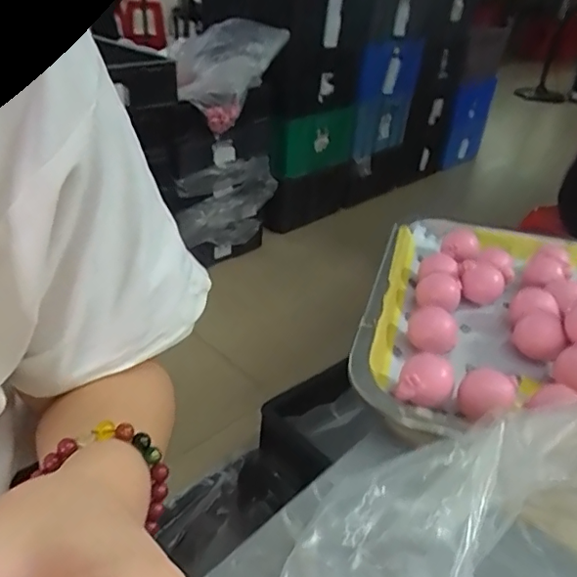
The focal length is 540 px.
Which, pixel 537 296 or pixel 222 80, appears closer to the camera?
pixel 537 296

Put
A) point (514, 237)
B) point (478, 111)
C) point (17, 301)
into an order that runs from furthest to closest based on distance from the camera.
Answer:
point (478, 111) > point (514, 237) > point (17, 301)

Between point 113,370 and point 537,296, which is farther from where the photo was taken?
point 537,296

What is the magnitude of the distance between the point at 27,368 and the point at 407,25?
1.862 m

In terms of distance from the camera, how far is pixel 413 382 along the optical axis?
0.955 feet

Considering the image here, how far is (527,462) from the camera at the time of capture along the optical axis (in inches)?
8.50

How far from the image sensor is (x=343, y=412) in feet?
3.744

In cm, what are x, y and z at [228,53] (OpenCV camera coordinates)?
(-17.0, -66.4, 153.7)

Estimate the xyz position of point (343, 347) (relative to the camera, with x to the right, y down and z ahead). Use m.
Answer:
(0.187, 0.200, 1.840)

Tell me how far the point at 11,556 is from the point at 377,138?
2064 millimetres

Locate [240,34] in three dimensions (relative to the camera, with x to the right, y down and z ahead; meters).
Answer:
(-0.136, -0.713, 1.530)

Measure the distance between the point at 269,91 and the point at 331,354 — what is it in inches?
34.90

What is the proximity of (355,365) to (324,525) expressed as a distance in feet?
0.341

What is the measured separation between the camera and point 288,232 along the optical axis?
6.935ft

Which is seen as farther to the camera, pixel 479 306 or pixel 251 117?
pixel 251 117

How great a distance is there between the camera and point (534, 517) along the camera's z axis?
0.796 feet

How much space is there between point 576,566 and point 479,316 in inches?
7.08

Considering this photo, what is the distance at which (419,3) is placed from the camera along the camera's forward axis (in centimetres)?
179.6

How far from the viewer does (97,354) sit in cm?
29.3

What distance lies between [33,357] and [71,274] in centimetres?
5.3

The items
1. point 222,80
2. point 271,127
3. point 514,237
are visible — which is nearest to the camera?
point 514,237

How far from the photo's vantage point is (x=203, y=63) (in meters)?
1.561

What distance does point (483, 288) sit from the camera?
376 mm
